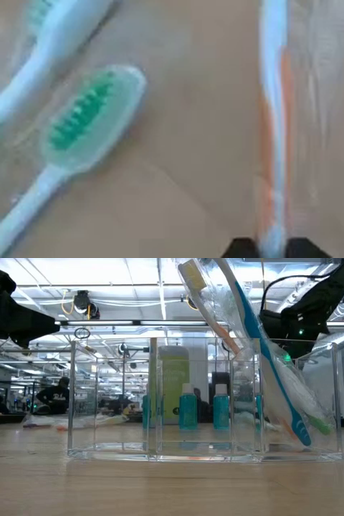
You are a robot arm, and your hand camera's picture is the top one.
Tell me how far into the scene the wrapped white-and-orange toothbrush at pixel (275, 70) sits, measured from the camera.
Around 5.8 inches

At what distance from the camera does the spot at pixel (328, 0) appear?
Around 6.0 inches

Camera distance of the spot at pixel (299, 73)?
Around 5.8 inches

